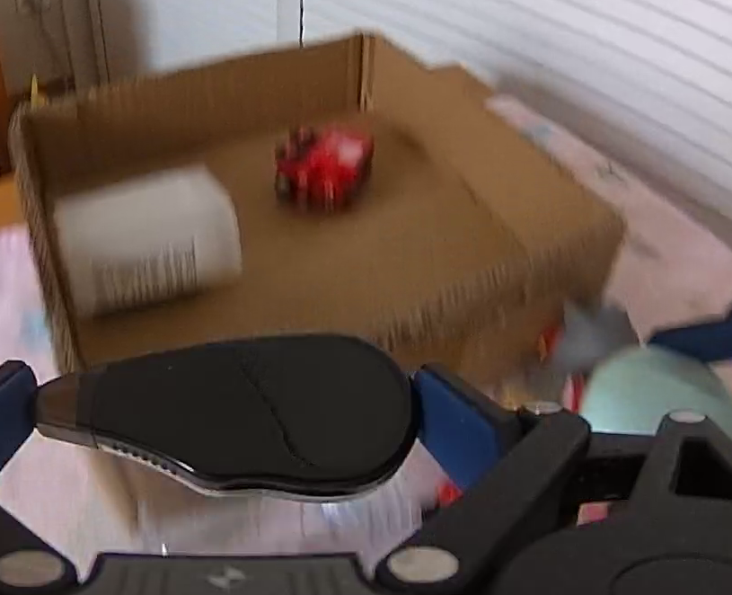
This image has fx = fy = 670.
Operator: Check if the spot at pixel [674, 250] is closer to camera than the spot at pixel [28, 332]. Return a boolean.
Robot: false
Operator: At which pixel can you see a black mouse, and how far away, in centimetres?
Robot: [233, 418], 14 centimetres
